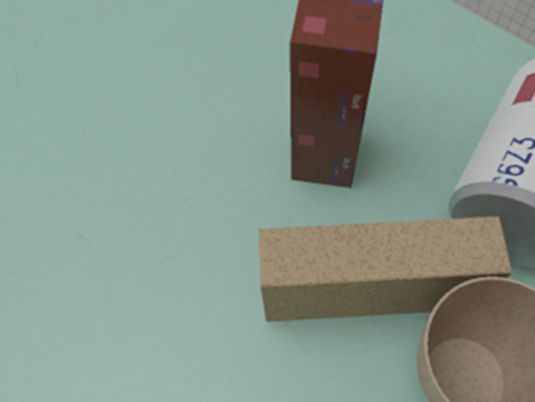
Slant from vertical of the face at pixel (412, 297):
0°
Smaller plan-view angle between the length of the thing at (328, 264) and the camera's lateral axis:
2°
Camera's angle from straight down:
28°
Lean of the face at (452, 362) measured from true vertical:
90°
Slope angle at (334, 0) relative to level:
0°
